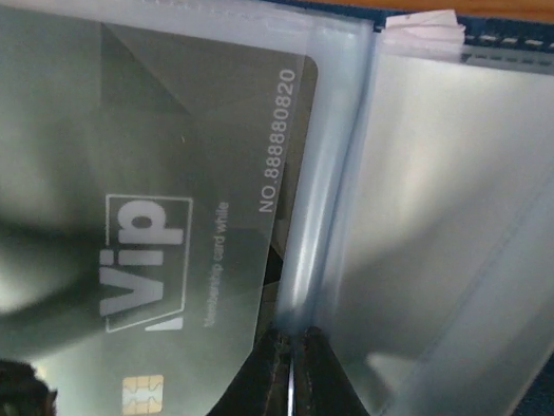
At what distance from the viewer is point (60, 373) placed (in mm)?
85

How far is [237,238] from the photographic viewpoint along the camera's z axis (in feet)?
0.271

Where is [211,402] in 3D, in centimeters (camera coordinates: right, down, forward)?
(-1.6, 4.7, 9.9)

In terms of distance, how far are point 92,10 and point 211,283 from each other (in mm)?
53

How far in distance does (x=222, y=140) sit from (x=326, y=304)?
4.3cm

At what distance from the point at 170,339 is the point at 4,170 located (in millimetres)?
46

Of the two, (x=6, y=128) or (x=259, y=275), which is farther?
(x=259, y=275)

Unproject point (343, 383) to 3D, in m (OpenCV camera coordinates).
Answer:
(0.011, 0.028, 0.066)

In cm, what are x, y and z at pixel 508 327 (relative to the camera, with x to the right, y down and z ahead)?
(4.4, 2.3, 7.6)

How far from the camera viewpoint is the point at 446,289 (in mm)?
80

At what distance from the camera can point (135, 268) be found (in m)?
0.080

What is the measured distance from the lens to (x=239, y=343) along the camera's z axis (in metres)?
0.095

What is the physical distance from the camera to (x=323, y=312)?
92mm

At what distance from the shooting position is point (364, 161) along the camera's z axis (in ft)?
0.253

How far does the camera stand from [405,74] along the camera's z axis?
0.070 m

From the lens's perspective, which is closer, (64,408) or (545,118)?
(545,118)

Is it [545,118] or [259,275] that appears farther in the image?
[259,275]

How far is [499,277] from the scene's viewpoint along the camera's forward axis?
0.075m

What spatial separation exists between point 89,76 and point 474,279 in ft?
0.251

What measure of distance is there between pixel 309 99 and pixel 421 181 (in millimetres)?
25

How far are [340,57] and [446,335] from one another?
5.9 cm
